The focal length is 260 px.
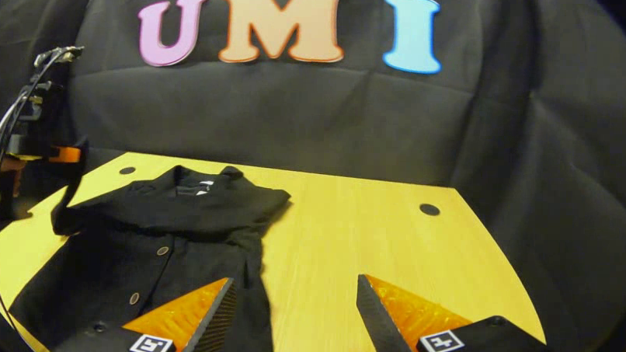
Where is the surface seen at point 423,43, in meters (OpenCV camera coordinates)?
(0.320, -0.433, 0.590)

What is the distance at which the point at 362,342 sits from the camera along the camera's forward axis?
9.25 inches

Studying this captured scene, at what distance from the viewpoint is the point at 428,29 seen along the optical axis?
1.875ft

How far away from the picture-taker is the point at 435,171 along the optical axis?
0.73 meters

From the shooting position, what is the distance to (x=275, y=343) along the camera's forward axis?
22.4 cm

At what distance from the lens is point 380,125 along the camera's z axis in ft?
2.27

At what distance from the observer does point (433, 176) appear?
2.422 feet

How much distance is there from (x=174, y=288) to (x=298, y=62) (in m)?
0.66

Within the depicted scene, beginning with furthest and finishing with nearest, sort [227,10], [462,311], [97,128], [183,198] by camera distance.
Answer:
[97,128]
[227,10]
[183,198]
[462,311]

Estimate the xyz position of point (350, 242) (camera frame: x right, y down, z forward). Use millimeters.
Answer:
(66, 127, 420)

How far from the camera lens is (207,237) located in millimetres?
361

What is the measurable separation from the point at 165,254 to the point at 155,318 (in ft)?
0.94

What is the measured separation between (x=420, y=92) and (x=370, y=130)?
19.8 cm

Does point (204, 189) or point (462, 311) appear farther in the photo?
point (204, 189)

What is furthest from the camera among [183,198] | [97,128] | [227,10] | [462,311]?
[97,128]

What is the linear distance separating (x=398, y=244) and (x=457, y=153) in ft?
1.52

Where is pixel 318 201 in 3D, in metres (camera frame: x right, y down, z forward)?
(0.013, 0.061, 0.545)

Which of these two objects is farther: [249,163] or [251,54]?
[249,163]

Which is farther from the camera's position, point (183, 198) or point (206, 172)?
point (206, 172)

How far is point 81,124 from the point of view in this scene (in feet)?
2.17

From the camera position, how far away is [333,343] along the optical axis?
0.765ft

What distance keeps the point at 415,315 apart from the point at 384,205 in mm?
479

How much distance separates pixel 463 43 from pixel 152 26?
98.2 centimetres
